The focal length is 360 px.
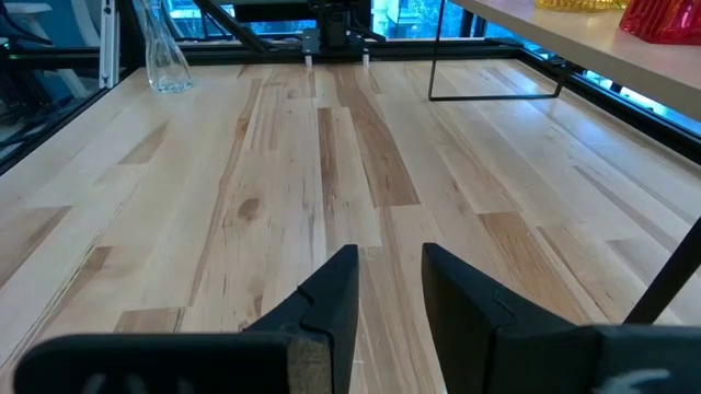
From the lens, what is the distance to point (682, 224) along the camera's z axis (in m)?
0.302

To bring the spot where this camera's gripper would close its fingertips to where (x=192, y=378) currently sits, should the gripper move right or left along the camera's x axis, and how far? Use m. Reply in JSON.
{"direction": "left", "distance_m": 0.027}

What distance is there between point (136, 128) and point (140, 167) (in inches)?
4.26

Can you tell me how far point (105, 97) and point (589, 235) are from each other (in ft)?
2.092

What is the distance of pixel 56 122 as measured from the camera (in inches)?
17.77

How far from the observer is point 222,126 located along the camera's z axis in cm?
44.9

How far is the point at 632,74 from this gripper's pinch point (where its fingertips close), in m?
0.167

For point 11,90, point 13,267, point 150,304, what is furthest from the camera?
point 11,90

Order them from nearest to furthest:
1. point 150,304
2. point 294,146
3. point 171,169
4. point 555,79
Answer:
point 150,304 < point 171,169 < point 294,146 < point 555,79

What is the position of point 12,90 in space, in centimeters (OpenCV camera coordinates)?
(-223.5, -69.9, 228.8)

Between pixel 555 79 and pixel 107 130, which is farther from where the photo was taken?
pixel 555 79

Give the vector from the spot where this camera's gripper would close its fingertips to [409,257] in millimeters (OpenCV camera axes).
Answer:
(29, 27, 160)

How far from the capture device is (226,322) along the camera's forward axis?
8.74 inches

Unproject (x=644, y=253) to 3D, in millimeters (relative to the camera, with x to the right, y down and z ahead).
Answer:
(224, 43, 274)

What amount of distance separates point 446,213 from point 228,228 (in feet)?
0.611

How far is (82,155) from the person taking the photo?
0.386m

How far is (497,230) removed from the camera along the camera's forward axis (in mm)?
295

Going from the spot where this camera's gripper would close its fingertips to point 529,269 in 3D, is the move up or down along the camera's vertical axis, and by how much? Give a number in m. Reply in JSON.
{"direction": "down", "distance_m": 0.034}

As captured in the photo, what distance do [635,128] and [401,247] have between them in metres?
0.397

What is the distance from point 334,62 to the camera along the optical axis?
2.217 feet

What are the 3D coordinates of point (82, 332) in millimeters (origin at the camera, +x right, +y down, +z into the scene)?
(-167, 82, 214)

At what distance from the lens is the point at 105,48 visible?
1.872ft

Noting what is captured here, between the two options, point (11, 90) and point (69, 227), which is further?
point (11, 90)

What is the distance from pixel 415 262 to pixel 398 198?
0.080 m

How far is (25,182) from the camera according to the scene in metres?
0.344

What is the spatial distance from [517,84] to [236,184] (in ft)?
1.589

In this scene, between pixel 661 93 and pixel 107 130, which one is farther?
pixel 107 130
